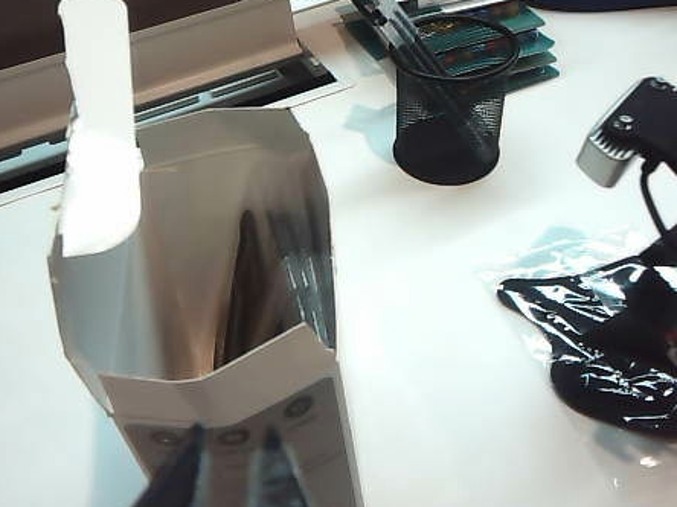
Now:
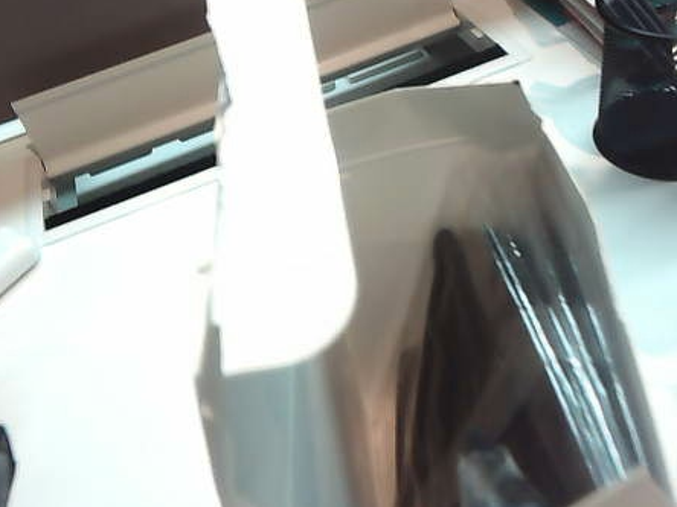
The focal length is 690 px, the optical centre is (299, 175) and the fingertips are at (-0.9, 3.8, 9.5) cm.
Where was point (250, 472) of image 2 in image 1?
[85, 325]
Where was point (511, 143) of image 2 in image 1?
[291, 150]
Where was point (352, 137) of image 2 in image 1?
[182, 141]
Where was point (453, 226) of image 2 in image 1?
[252, 207]
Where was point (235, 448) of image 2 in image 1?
[74, 310]
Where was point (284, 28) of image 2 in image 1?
[115, 73]
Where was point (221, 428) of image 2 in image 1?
[63, 288]
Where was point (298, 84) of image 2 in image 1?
[123, 108]
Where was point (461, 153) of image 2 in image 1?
[256, 155]
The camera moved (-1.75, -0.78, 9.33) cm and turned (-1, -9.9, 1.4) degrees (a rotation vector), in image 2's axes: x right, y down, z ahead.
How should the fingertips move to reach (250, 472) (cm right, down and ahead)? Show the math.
Match in image 1: (85, 325)
Lens distortion: small
With the camera's turn undone = (85, 325) rotated by (1, 9.9, -1.4) degrees = (214, 311)
Parallax in y = 311 - 472 = -161 px
Pixels from centre = 311 - 175 = 136 px
Depth = (focal length * move down - pixels from centre * move ahead) / parallax = (690 * (-0.78) - 136 * 9.33) / (-161) = (-538.2 - 1268.88) / (-161) = -1807.08 / (-161) = 11.2 cm
Right of the camera = (x - centre x) * depth / focal length = (250 - 299) * 11.2 / 690 = -0.8 cm
Down from the camera = (y - centre y) * depth / focal length = (472 - 175) * 11.2 / 690 = 4.8 cm
Offset = (right, down, depth) - fingertips = (-0.8, 4.8, 11.2) - (-0.9, 3.8, 9.5) = (0.1, 1.0, 1.7) cm
Between the fingers? maybe
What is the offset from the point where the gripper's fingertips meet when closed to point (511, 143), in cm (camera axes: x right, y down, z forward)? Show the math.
Match in image 1: (291, 150)
Lens distortion: small
With the camera's turn undone = (291, 150) rotated by (1, 9.9, -1.4) degrees = (410, 136)
Parallax in x = 410 - 511 = -101 px
Pixels from centre = 410 - 299 = 111 px
Depth = (focal length * move right - pixels from centre * move ahead) / parallax = (690 * (-1.75) - 111 * 9.33) / (-101) = (-1207.5 - 1035.63) / (-101) = -2243.13 / (-101) = 22.2 cm
Right of the camera = (x - centre x) * depth / focal length = (511 - 299) * 22.2 / 690 = 6.8 cm
Down from the camera = (y - centre y) * depth / focal length = (143 - 175) * 22.2 / 690 = -1.0 cm
Offset = (right, down, depth) - fingertips = (6.8, -1.0, 22.2) - (-0.9, 3.8, 9.5) = (7.7, -4.8, 12.7) cm
Between the fingers? no
